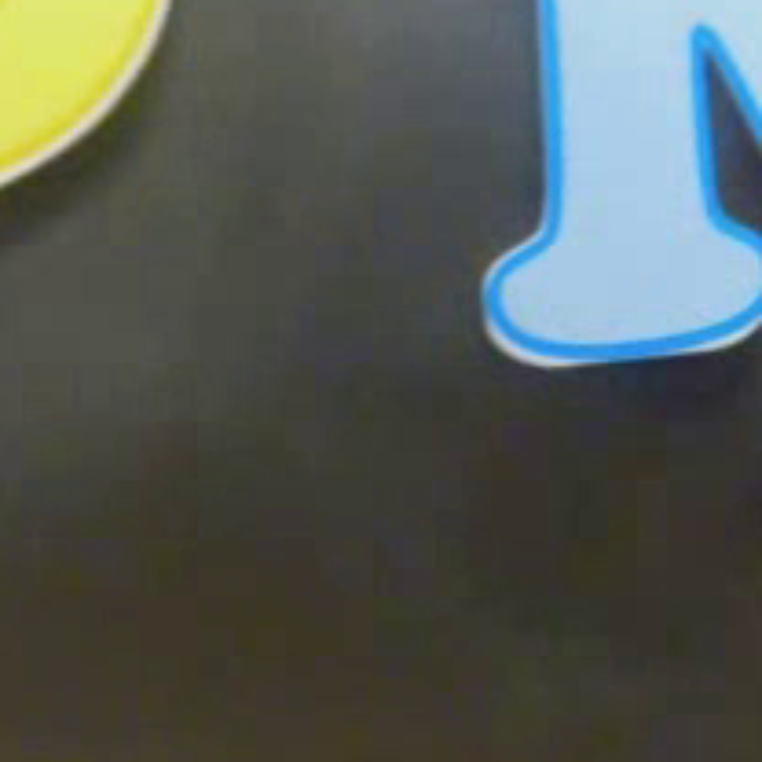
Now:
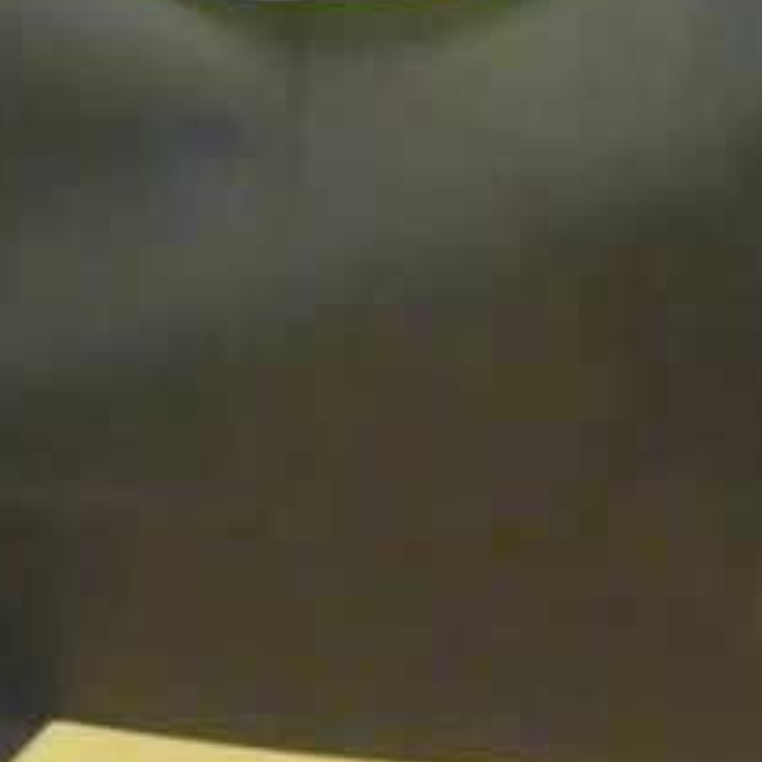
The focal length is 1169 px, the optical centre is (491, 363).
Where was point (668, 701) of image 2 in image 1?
out of view
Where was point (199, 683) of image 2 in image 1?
out of view
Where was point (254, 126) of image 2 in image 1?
out of view
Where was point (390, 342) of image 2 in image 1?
out of view
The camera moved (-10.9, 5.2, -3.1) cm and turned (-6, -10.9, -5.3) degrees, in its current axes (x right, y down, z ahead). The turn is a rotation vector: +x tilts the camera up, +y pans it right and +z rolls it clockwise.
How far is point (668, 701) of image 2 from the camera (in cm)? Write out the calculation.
Match in image 1: out of view, so can't triangulate
Estimated depth ≈ 59.7 cm
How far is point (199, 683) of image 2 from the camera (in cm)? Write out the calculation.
Match in image 1: out of view, so can't triangulate
Estimated depth ≈ 63.0 cm
